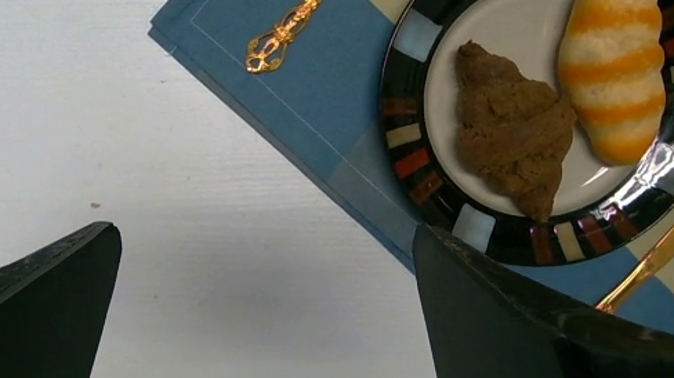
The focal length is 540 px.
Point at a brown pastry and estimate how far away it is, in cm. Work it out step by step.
Location: (517, 123)
Edges: (476, 175), (538, 81)
Size in pixels = √((538 − 476)² + (175 − 81)²) = 113 px
Physical size ≈ 6.8 cm
Distance from the camera = focal length × physical size / size in pixels = 540 × 6.8 / 113 = 32.5 cm
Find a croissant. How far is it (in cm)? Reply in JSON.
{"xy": [612, 57], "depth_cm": 32.4}
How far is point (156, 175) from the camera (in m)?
0.385
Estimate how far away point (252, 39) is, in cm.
36.9
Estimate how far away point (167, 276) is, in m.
0.395
